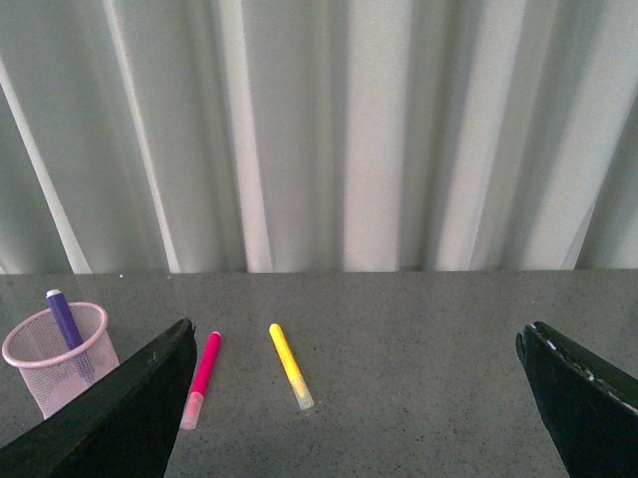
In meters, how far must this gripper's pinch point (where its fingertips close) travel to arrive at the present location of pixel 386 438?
0.336

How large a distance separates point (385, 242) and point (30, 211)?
58.3 centimetres

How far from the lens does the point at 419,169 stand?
0.613m

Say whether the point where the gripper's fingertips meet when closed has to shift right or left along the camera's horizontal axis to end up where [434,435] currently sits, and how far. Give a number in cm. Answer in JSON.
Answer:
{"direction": "right", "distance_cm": 10.5}

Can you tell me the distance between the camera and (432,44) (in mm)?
521

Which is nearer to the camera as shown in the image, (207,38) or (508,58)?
(508,58)

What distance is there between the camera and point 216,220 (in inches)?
26.00

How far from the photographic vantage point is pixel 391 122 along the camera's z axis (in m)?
0.539

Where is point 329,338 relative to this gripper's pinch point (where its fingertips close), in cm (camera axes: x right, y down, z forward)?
(0.5, 10.0, 41.6)

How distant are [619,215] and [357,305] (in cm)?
46.2

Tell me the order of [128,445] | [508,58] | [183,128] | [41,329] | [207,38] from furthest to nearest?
[183,128] > [207,38] > [508,58] > [41,329] > [128,445]

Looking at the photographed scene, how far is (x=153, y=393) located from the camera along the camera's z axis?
79mm

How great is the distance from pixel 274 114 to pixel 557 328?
0.479 metres

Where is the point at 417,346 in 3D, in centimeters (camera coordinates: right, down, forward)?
(12.3, 12.9, 49.9)

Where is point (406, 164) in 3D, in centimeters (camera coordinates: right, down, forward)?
(13.0, -11.9, 59.6)

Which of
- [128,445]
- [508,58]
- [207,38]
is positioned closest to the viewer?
[128,445]

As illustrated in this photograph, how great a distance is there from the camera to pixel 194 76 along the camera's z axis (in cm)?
54.6

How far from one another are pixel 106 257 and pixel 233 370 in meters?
0.353

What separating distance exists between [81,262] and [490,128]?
669mm

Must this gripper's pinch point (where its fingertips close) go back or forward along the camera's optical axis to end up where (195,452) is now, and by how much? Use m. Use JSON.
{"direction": "forward", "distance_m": 0.275}

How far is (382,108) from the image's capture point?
53.1cm

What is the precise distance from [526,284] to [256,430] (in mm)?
460

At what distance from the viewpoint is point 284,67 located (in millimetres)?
518

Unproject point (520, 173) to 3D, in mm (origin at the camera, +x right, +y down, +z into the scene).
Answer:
(316, -110, 618)

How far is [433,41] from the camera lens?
1.706ft

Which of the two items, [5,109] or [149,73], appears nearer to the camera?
[149,73]
